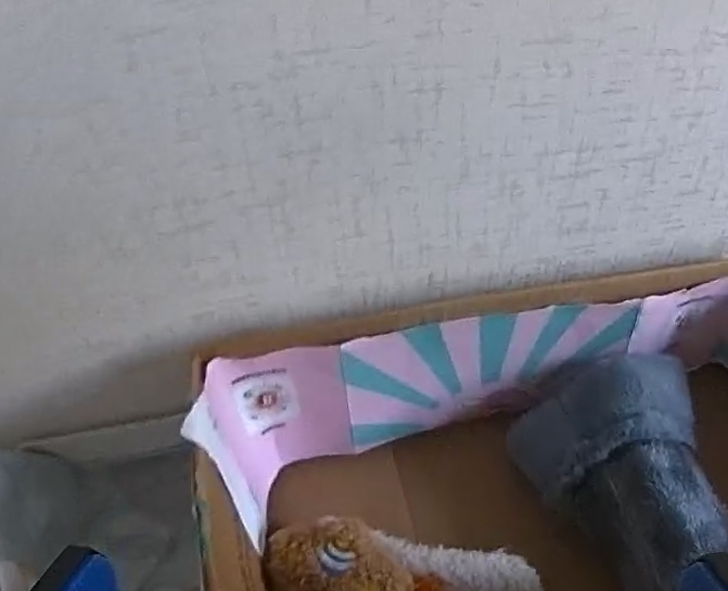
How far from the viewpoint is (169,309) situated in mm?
275

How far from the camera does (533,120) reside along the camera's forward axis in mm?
262

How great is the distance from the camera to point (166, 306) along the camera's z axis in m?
0.27

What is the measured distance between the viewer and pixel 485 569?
29.0cm

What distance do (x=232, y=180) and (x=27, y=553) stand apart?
0.23 metres

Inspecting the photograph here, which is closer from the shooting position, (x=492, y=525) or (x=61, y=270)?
(x=61, y=270)

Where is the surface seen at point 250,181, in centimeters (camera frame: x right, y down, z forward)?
(-4.3, -4.3, 24.7)

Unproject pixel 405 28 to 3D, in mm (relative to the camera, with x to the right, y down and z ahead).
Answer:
(13, -95, 223)

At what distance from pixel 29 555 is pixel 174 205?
208 millimetres

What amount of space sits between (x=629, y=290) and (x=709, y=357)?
10.4cm

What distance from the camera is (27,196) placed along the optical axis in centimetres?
21.4

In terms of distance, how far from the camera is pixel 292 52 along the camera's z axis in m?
0.22

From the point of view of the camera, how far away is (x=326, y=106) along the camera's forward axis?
0.23 metres

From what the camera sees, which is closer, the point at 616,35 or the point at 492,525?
the point at 616,35

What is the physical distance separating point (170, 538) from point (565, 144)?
28.2 cm

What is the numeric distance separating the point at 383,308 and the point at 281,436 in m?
0.08

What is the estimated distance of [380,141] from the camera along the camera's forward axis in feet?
0.83

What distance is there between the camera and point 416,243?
295mm

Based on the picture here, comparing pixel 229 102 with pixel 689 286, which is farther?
pixel 689 286

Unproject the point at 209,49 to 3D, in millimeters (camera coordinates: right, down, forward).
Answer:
(-50, -81, 205)

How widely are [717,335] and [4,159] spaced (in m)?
0.37
